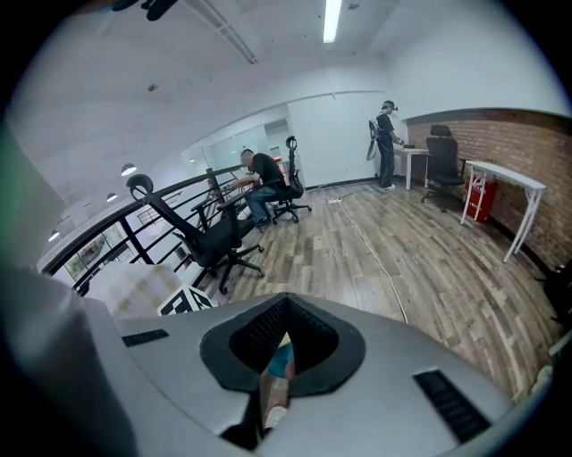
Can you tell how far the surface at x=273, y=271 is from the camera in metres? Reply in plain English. It's about 1.2m away.
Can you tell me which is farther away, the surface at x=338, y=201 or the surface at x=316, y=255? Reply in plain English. Farther: the surface at x=338, y=201
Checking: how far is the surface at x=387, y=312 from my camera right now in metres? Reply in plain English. I'd estimate 0.6m.
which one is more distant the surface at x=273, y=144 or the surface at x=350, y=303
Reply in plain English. The surface at x=273, y=144 is the more distant one.
